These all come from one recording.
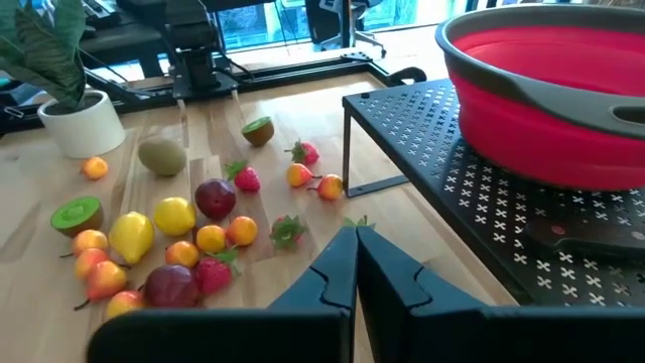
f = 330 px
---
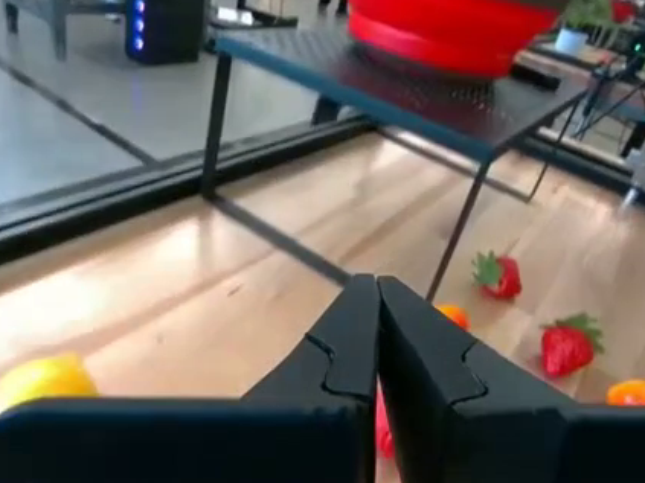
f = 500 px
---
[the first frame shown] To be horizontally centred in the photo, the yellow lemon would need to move right.
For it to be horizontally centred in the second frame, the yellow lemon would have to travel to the right.
